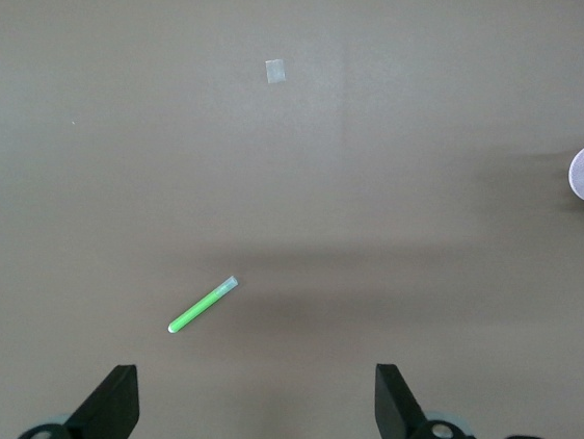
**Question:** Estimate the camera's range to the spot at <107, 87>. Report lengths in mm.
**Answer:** About 566 millimeters.

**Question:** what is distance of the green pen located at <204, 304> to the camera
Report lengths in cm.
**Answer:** It's about 60.6 centimeters away.

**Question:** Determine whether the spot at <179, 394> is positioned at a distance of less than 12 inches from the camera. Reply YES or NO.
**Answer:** NO

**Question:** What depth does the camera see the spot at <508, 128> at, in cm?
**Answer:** The camera is 54.9 centimeters from the spot at <508, 128>.

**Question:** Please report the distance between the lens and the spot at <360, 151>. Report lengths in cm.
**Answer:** Depth: 56.4 centimeters.

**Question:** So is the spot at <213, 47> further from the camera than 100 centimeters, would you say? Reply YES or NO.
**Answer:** NO

